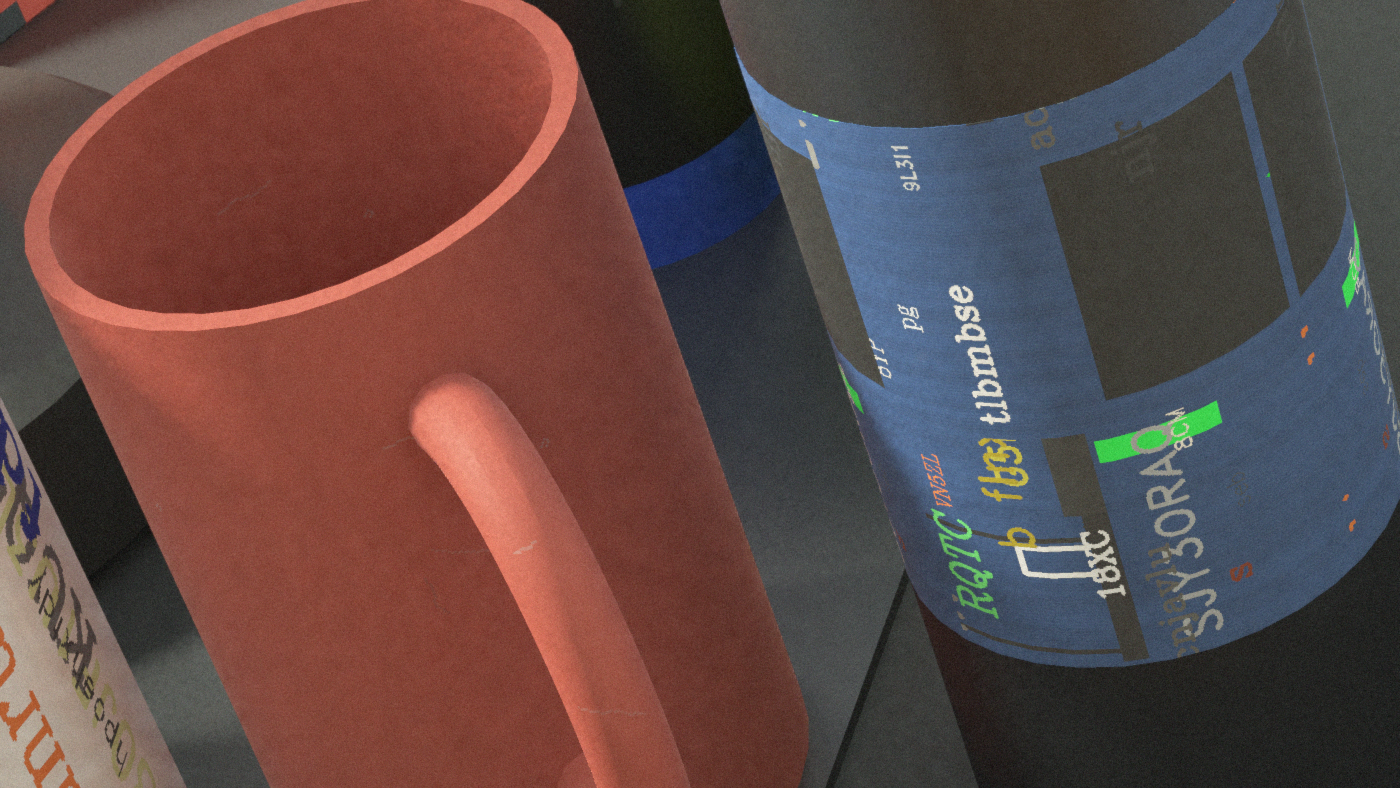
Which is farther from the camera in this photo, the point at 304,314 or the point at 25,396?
the point at 25,396

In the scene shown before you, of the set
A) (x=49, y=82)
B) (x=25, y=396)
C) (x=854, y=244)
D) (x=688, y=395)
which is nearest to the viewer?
(x=854, y=244)

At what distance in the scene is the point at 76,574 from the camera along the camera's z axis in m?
0.523

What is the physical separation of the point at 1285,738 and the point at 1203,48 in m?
0.090

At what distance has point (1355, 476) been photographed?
18.81 inches

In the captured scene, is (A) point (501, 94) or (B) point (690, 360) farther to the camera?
(B) point (690, 360)

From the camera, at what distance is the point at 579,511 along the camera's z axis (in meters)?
0.492

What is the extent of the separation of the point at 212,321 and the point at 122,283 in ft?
0.160

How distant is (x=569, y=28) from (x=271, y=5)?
13.4 centimetres

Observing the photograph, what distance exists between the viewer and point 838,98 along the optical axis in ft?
1.446

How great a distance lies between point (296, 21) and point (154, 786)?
0.097 m

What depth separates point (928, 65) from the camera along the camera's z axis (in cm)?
43.3

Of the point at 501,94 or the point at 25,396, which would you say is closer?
the point at 501,94

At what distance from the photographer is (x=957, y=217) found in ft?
1.457

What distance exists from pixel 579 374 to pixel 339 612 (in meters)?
0.039

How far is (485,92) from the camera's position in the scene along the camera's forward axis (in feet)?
1.697

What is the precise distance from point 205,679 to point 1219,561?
17.3 centimetres

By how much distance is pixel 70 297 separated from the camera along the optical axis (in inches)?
18.92

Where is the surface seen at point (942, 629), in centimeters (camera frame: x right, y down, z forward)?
(2.8, 2.7, 49.6)

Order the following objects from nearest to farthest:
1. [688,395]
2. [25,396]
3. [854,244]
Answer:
[854,244] < [688,395] < [25,396]

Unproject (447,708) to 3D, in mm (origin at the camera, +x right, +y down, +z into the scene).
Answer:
(-29, 37, 499)

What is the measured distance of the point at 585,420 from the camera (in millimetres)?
488

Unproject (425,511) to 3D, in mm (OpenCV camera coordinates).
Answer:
(-31, 13, 482)
